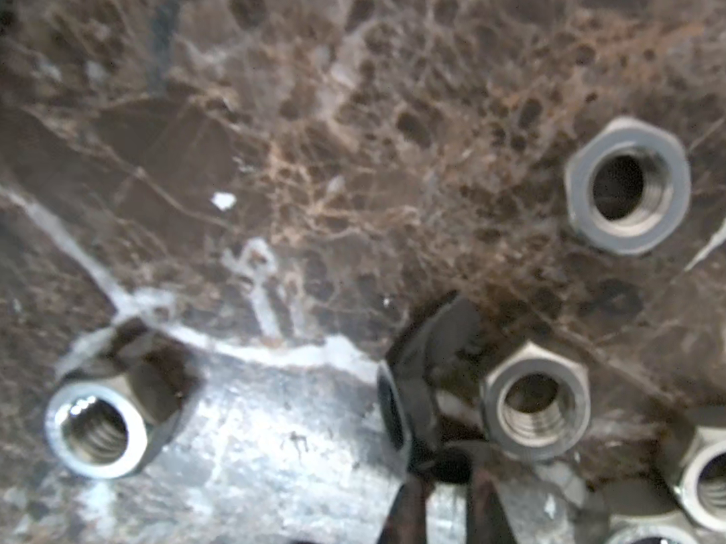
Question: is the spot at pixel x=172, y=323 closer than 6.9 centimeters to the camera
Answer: no

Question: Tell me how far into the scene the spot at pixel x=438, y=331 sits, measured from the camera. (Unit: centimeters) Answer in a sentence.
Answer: The depth of the spot at pixel x=438, y=331 is 9.3 centimeters.

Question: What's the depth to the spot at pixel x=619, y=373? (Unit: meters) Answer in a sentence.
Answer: The camera is separated from the spot at pixel x=619, y=373 by 0.089 meters.

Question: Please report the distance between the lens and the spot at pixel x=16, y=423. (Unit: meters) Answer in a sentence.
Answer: From the viewpoint of this photo, the spot at pixel x=16, y=423 is 0.122 meters away.

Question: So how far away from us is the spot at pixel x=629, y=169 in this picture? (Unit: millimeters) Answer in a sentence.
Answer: In camera coordinates, the spot at pixel x=629, y=169 has a depth of 79 millimeters.

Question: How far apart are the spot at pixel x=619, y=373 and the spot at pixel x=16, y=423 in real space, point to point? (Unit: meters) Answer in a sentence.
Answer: The distance of the spot at pixel x=619, y=373 from the spot at pixel x=16, y=423 is about 0.137 meters.

